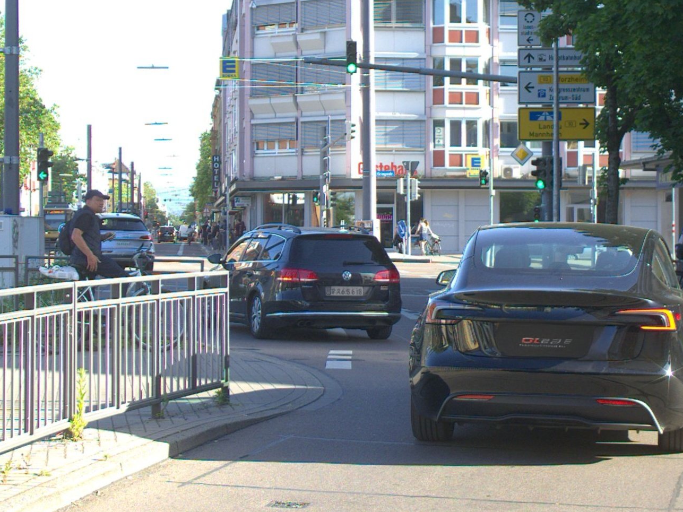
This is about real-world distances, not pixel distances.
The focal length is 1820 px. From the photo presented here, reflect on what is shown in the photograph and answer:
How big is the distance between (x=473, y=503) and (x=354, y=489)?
727mm

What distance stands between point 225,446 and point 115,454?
118cm

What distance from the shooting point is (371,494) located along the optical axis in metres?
10.0

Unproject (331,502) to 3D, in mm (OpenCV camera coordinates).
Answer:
(-56, 1320, 9820)

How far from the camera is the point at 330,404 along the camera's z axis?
47.1ft

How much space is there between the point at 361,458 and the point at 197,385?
1.76m

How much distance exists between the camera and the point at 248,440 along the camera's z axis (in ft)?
39.3

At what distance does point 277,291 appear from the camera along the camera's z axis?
72.3 ft

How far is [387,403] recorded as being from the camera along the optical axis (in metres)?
14.8

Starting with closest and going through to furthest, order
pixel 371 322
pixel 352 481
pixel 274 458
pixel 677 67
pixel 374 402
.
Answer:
pixel 352 481
pixel 274 458
pixel 374 402
pixel 371 322
pixel 677 67

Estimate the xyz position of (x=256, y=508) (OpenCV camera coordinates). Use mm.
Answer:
(-447, 1307, 9486)

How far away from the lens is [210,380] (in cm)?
1298

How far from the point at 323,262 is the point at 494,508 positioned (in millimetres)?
12337

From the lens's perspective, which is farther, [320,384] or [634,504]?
[320,384]

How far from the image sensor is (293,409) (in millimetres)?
13763

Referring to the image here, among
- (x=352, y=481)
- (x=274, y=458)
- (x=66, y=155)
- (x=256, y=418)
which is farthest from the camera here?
(x=66, y=155)

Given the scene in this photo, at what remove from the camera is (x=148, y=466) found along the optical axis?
34.0 feet

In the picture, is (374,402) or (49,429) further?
(374,402)

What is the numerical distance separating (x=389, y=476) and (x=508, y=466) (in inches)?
34.4

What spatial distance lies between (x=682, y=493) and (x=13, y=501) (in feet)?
12.3

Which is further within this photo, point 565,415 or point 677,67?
point 677,67

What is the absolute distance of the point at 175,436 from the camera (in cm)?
1157

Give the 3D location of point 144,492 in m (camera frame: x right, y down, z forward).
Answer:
(-1.07, 1.27, 9.87)
